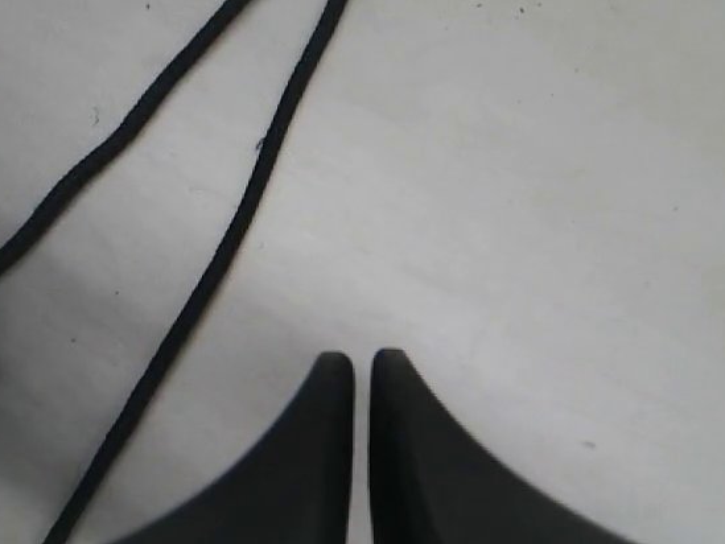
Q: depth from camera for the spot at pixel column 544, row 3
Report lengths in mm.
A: 247 millimeters
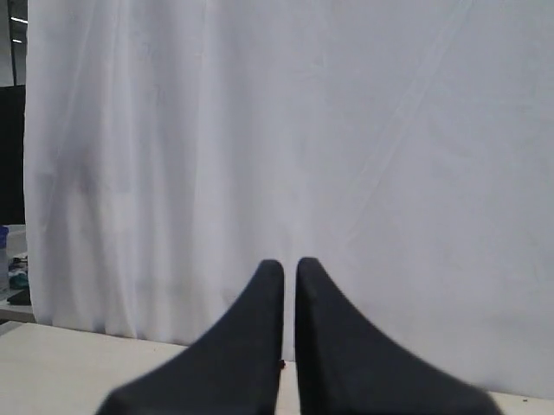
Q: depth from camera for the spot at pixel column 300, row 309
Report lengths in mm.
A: 99 millimeters
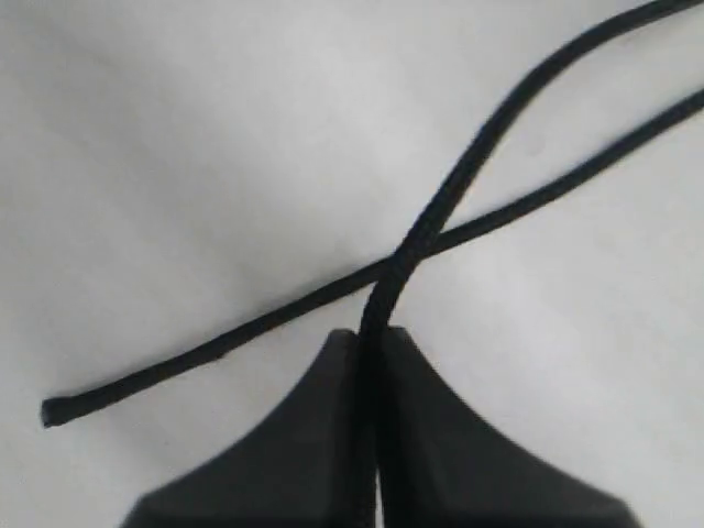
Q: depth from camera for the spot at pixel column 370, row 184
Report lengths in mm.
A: 192 millimeters
